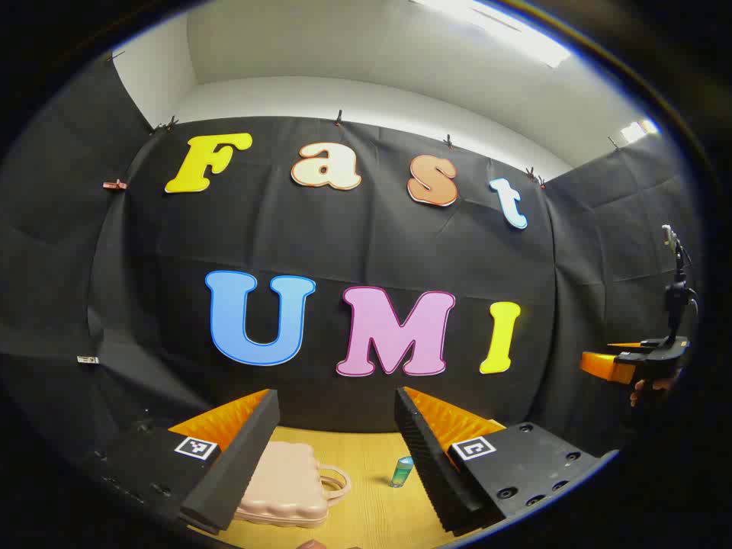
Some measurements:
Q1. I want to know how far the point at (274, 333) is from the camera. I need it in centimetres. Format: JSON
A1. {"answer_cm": 66}

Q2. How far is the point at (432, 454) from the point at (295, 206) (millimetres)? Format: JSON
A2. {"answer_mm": 772}

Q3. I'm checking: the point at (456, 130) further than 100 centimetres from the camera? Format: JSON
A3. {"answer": true}

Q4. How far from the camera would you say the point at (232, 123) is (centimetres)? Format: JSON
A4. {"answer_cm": 75}

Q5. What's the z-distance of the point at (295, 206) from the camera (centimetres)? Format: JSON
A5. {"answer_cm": 72}

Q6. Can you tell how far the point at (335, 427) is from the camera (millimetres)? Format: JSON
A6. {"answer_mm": 694}

